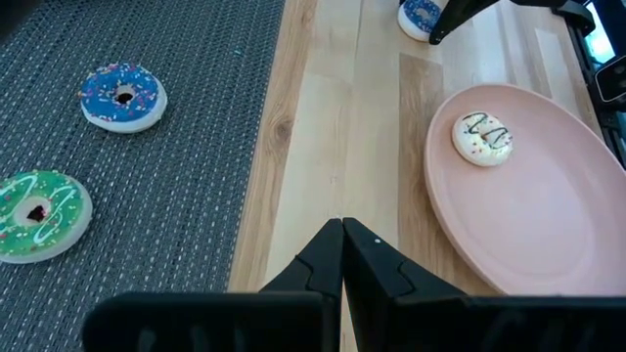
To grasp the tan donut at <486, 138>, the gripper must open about 5 cm.
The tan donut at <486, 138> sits 27 cm from the camera.
